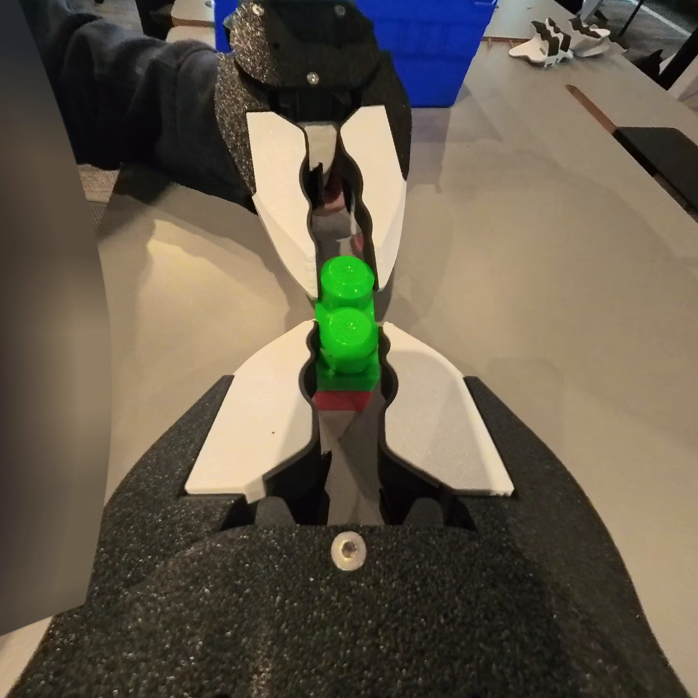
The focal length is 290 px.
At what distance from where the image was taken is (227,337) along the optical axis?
0.206 m

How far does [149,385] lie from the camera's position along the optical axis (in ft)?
0.612

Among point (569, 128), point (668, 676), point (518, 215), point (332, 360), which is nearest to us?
point (668, 676)

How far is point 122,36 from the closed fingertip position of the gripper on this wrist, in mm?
288

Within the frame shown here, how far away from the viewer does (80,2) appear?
208.4 cm

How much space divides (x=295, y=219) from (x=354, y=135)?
0.054 m

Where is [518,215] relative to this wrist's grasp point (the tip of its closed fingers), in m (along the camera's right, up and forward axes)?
(0.171, 0.125, 0.151)

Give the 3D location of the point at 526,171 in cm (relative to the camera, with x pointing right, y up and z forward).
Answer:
(20.1, 20.1, 33.1)

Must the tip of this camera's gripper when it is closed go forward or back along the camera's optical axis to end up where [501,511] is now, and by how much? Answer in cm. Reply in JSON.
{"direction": "back", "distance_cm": 8.5}

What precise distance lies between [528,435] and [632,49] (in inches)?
172.58

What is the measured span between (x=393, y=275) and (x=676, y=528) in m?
0.237

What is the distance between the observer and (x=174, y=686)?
0.118ft

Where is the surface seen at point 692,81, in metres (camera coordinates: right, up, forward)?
(2.005, 1.558, 1.708)

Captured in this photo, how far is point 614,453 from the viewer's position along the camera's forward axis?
0.617 ft

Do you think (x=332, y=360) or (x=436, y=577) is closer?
(x=436, y=577)

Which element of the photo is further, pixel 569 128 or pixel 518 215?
pixel 569 128

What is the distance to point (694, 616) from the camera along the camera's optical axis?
0.496 ft

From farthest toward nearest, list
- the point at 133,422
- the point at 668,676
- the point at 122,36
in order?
the point at 122,36, the point at 133,422, the point at 668,676

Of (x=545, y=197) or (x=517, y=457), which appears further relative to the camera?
(x=545, y=197)

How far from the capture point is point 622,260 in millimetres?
275

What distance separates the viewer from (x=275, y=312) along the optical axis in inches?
8.63

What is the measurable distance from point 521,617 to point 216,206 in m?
0.318

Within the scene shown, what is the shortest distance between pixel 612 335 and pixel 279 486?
0.283m

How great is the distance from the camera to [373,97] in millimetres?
150

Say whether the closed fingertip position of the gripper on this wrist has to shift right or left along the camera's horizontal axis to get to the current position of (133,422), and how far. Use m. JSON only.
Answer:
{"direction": "left", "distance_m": 0.128}

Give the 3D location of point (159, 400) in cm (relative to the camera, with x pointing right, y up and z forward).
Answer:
(-11.8, -3.2, 18.3)

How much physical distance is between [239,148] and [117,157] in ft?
0.697
